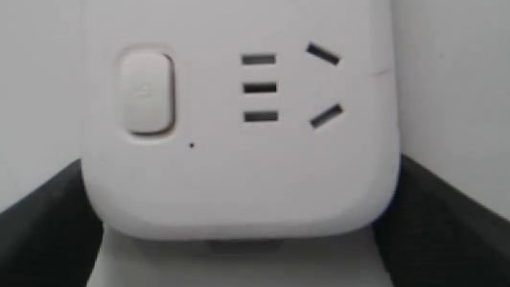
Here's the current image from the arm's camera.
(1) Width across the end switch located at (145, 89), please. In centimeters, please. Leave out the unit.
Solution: 1.1
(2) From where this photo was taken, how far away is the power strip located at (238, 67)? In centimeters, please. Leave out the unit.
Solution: 9.8
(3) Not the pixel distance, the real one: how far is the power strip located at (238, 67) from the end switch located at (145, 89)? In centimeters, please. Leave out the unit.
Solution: 2.0
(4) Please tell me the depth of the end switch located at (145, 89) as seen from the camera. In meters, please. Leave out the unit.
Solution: 0.099
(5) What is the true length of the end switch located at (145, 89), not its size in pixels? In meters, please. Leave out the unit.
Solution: 0.018
